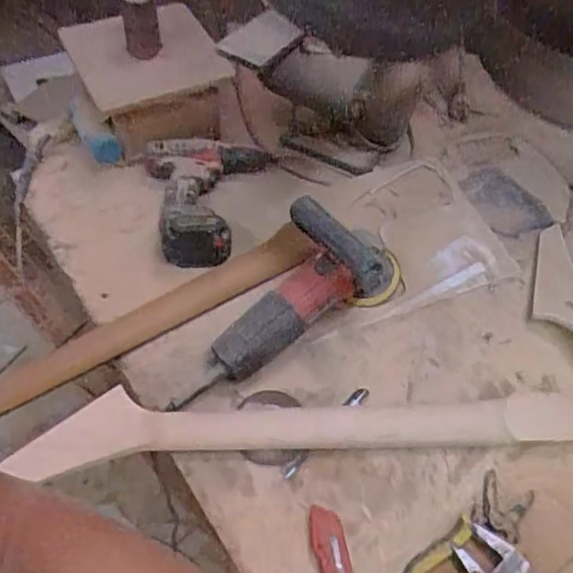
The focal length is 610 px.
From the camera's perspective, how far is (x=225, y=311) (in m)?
0.757

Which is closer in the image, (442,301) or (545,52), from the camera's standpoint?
(442,301)

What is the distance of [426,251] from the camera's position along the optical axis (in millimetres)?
887

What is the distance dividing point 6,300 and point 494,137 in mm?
1240

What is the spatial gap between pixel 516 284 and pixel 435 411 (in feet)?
0.773

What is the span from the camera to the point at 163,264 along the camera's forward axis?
2.721 ft

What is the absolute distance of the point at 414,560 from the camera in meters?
0.619

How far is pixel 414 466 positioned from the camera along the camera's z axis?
0.677 m

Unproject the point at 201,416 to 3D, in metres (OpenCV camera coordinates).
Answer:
(-0.094, 0.144, 0.671)

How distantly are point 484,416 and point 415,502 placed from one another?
0.421 ft

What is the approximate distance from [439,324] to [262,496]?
31.4 cm

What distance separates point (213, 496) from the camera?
653mm

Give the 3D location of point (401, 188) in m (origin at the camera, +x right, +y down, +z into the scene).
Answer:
(0.173, -0.147, 0.905)

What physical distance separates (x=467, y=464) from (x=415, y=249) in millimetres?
331

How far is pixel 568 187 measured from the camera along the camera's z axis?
0.903 m

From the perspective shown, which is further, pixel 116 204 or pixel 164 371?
pixel 116 204

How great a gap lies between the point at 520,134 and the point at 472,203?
16.9cm

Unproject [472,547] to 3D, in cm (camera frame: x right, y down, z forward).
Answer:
(19.0, 26.8, 62.1)

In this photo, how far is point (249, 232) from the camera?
2.901ft

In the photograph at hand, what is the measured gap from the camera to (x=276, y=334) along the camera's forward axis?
706 millimetres

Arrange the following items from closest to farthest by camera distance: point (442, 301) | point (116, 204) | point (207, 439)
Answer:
point (207, 439)
point (442, 301)
point (116, 204)

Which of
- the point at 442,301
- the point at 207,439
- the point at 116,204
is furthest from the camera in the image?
the point at 116,204

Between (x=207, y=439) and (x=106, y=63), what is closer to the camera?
(x=207, y=439)
